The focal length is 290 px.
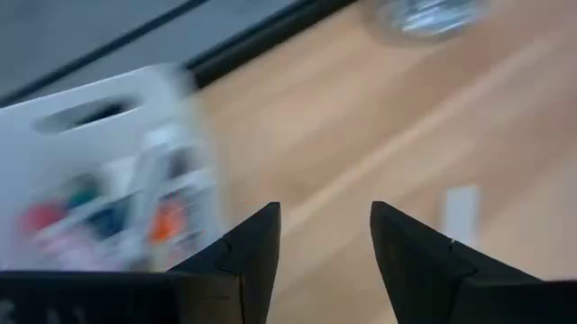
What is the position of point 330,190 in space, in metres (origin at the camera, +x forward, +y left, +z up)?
(0.242, -0.032, -0.021)

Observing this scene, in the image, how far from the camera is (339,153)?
255 millimetres

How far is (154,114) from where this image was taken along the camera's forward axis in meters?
0.23

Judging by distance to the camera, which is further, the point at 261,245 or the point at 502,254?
the point at 502,254

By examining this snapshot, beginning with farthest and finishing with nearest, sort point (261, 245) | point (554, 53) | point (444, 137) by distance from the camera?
1. point (554, 53)
2. point (444, 137)
3. point (261, 245)

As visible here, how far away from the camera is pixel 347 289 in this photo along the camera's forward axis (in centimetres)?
21.0

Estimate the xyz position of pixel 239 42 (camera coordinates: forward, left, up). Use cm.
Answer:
(29.2, 5.2, 12.3)

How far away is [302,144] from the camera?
0.26 metres

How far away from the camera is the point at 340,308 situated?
20.5 centimetres

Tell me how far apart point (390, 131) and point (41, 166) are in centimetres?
28.5

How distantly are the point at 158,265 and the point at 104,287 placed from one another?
0.685 ft

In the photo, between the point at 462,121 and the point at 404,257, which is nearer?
the point at 404,257

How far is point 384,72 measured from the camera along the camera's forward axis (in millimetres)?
289

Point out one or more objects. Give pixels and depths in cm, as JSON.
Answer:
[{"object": "white tray", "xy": [99, 194], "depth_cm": 24.3}]

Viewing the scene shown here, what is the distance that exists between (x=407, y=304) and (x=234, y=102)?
245mm

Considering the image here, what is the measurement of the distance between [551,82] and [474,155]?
0.12 m

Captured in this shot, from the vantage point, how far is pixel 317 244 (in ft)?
0.73

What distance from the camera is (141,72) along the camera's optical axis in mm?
193
